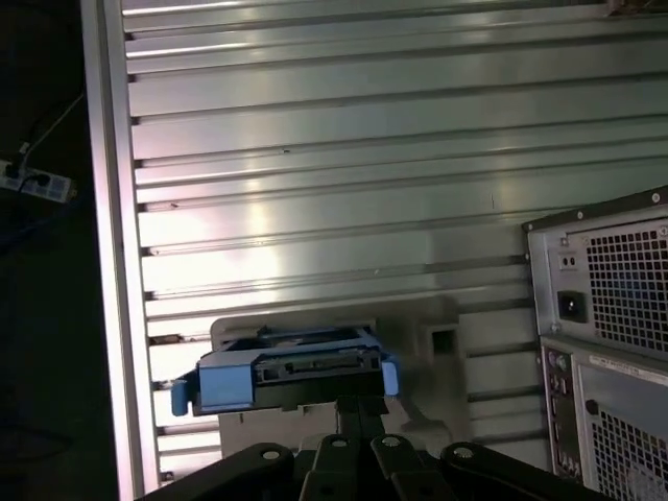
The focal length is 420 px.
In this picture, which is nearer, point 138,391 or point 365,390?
point 365,390

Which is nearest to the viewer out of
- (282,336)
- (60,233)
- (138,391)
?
(282,336)

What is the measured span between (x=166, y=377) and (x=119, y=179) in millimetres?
183

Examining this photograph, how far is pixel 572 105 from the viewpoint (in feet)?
1.255

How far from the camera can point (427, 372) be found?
0.365 m

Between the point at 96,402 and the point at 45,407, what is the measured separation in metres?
0.143

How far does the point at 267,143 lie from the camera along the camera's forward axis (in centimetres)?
37.7

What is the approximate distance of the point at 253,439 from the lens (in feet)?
1.162

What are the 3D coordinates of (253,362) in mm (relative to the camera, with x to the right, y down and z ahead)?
(-42, 56, 218)

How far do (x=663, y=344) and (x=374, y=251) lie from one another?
214 mm

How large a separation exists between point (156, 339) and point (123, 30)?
28.6cm

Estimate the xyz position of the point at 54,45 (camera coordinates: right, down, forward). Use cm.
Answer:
(-82.0, -62.4, 120.8)

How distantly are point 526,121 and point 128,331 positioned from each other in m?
0.412

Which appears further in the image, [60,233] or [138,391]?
[60,233]

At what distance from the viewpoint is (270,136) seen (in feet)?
1.239

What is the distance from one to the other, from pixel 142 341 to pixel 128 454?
99 mm

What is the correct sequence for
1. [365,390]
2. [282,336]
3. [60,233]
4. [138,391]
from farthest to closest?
1. [60,233]
2. [138,391]
3. [282,336]
4. [365,390]

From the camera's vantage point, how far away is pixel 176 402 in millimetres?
204

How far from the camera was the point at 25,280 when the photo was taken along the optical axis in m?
1.167

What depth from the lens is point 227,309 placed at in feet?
1.213

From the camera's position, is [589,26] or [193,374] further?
[589,26]

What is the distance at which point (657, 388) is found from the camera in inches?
9.27

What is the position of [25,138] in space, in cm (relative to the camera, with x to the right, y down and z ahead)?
(-89.5, -34.5, 119.3)
